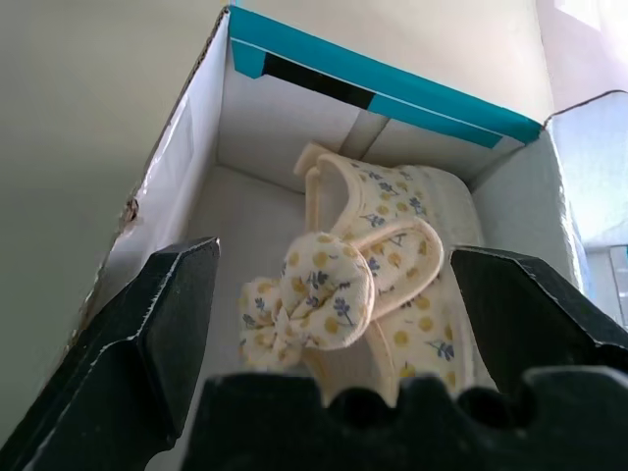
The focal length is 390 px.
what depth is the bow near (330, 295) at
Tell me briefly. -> Roughly 0.123 metres.
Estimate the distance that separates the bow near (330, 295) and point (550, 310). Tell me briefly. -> approx 0.068 metres
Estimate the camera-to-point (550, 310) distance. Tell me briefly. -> Roughly 0.064 metres.
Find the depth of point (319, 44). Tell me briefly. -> It's 0.145 metres away.
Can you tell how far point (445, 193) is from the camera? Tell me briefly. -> Close to 0.180 metres.
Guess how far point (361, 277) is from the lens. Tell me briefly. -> 0.122 metres, roughly.
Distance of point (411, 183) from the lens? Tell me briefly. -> I'd estimate 0.177 metres.
